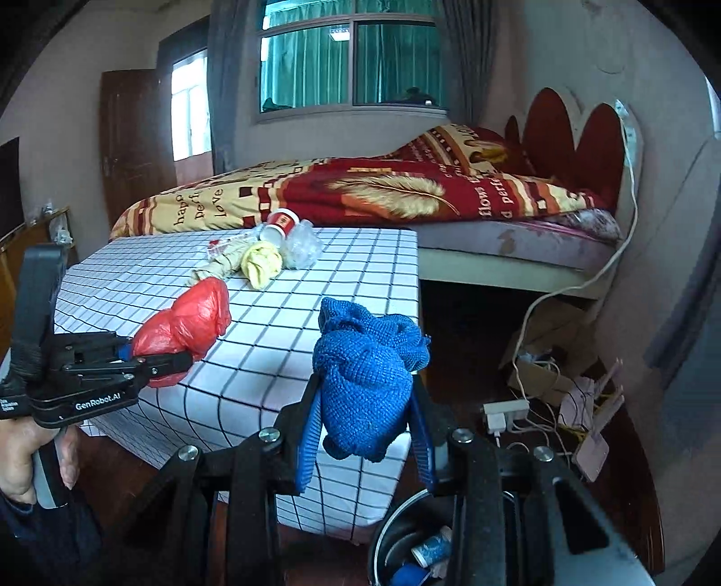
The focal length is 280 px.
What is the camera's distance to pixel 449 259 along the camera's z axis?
29.02 inches

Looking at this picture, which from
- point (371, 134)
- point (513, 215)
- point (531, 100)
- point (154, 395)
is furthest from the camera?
point (371, 134)

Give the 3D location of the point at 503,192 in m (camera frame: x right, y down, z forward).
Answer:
(0.374, -0.317, 0.628)

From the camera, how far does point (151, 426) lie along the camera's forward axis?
0.872 feet

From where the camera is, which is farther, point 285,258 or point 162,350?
point 285,258

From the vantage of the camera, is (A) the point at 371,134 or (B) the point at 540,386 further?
(A) the point at 371,134

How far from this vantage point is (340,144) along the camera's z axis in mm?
1869

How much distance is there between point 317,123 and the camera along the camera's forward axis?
5.910 feet

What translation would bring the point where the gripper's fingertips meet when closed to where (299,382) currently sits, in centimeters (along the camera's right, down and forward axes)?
(-6.1, 3.0, 11.6)

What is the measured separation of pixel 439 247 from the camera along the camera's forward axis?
2.354 feet

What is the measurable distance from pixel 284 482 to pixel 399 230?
0.615 m

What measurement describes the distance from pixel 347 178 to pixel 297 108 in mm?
1700

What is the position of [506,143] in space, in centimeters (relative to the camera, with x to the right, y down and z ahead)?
(79.0, -92.6, 118.2)

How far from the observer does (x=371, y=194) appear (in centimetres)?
66.4

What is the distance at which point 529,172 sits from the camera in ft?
3.665

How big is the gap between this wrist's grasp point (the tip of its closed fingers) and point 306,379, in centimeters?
13.6

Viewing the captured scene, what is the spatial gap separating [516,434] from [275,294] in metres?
0.689

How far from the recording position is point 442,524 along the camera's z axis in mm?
409

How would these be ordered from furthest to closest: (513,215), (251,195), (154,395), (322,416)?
(251,195) > (513,215) > (154,395) > (322,416)

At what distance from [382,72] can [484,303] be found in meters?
2.001

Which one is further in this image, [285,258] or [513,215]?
[513,215]

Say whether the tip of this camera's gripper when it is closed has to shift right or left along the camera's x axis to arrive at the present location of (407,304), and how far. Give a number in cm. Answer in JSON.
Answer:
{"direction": "right", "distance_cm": 5.4}

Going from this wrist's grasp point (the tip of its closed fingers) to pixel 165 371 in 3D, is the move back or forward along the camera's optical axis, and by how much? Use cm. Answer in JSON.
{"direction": "forward", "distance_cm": 3.5}

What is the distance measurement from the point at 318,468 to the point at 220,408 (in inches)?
4.68

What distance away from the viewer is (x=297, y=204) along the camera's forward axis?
0.682 meters

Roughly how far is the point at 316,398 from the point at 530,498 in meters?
0.081

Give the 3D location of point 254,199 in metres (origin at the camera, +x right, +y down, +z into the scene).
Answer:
(-0.309, -0.311, 0.694)
